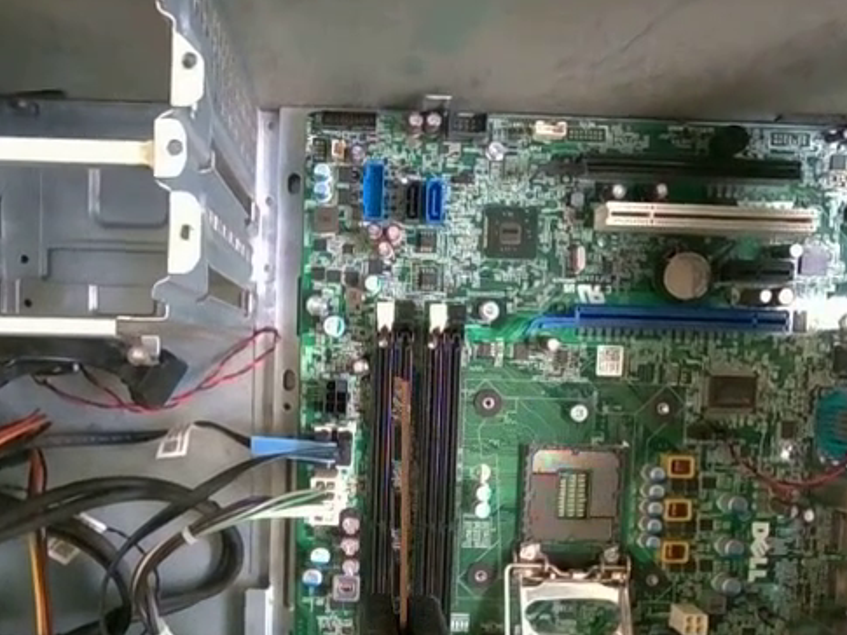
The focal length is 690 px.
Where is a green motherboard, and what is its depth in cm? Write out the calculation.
Location: (606, 302)
Edge pixels: (302, 392), (817, 414)
Span in the image = √((817 − 302)² + (414 − 392)²) = 515 px
Real span ≈ 22.3 cm
Depth = focal length × real span ÷ span in the image = 690 × 22.3 ÷ 515 = 29.9 cm
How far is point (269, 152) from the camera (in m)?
0.295
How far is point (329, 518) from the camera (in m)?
0.270
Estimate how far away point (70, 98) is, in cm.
28.8
